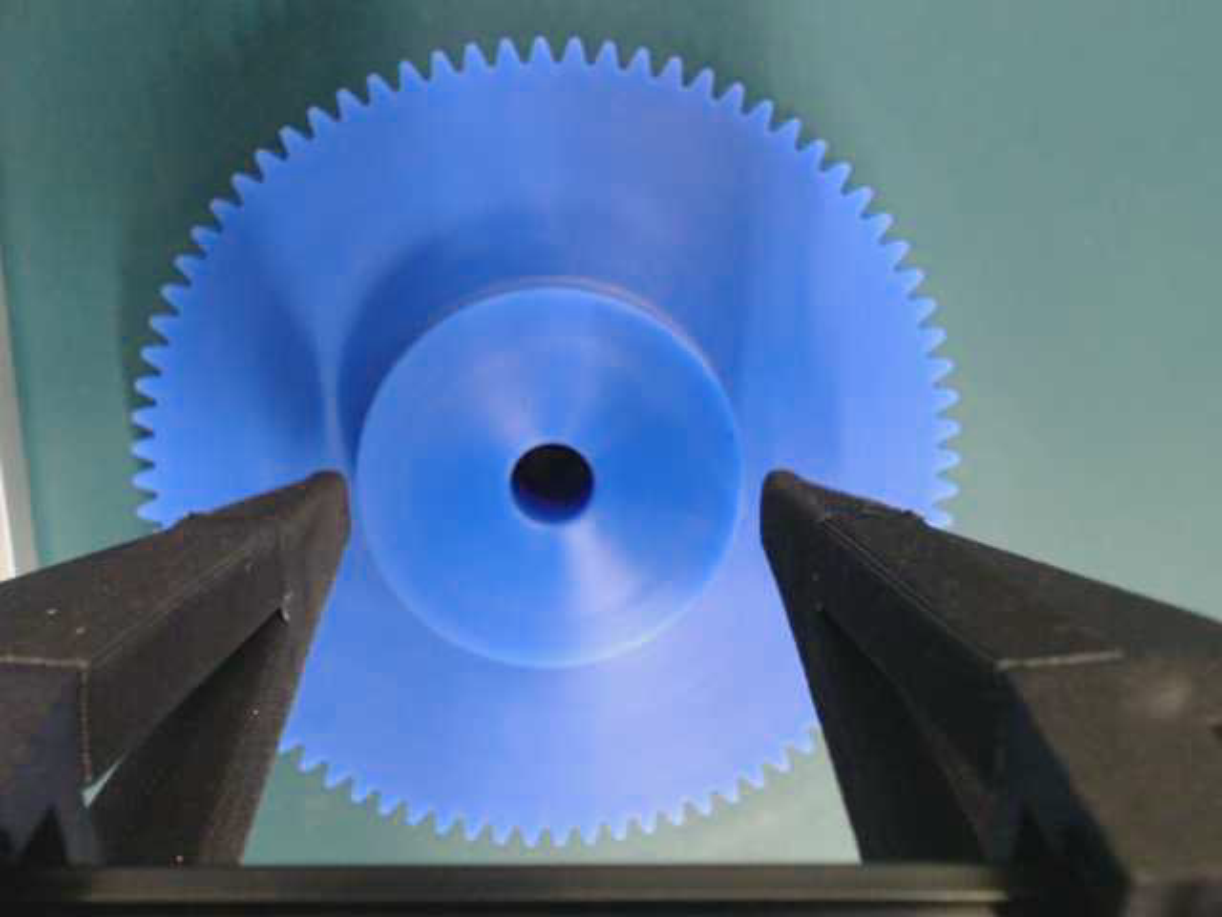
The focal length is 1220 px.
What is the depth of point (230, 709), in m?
0.13
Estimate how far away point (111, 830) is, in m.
0.12
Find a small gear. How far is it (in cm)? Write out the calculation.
Position in the image: (543, 449)
Opposite edges: (348, 92), (763, 772)
Span in pixels = sqrt((763 - 348)^2 + (772 - 92)^2) = 797 px
True span: about 11.4 cm
Depth = focal length * true span / span in pixels = 1220 * 11.4 / 797 = 17.5 cm
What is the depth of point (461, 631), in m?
0.16
